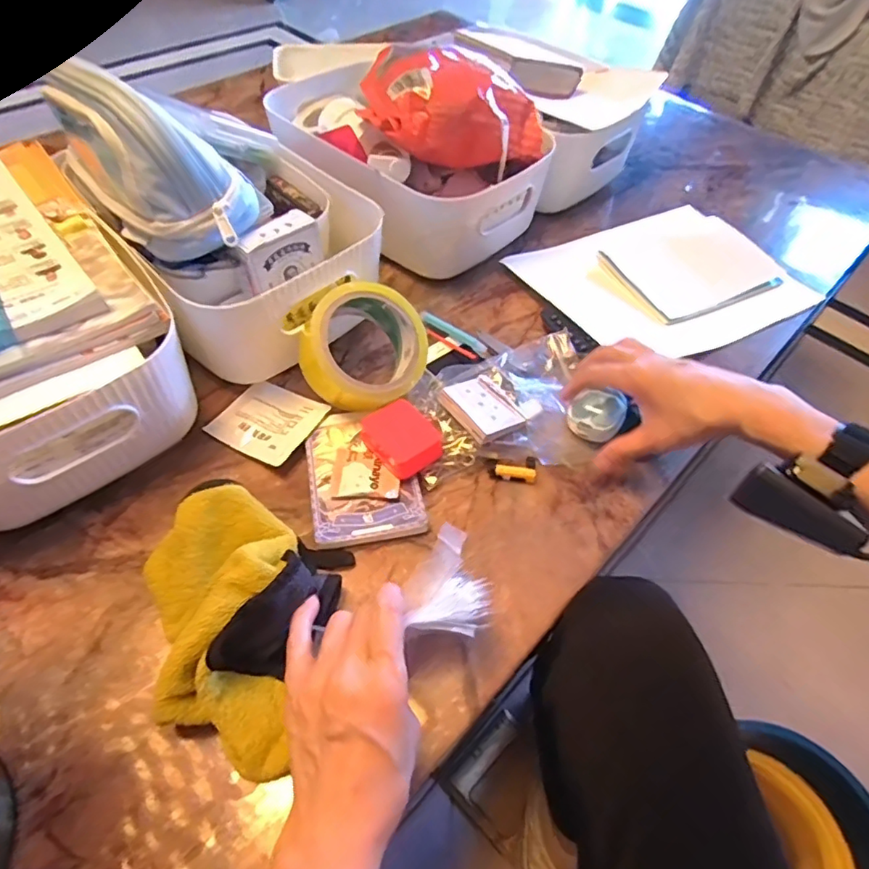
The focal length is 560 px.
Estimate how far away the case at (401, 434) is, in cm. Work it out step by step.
Edges: (373, 411), (427, 466)
Real size ≈ 6.2 cm
Size in the image = √((427 − 373)² + (466 − 411)²) = 77 px
Depth = focal length × real size / size in the image = 560 × 6.2 / 77 = 45.1 cm
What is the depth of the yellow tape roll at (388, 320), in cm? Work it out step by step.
Edges: (363, 280), (363, 412)
Real size ≈ 11.2 cm
Size in the image = 412 − 280 = 132 px
Depth = focal length × real size / size in the image = 560 × 11.2 / 132 = 47.5 cm
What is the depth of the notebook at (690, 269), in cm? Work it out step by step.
Edges: (598, 253), (782, 281)
Real size ≈ 21.0 cm
Size in the image = √((782 − 598)² + (281 − 253)²) = 186 px
Depth = focal length × real size / size in the image = 560 × 21.0 / 186 = 63.2 cm
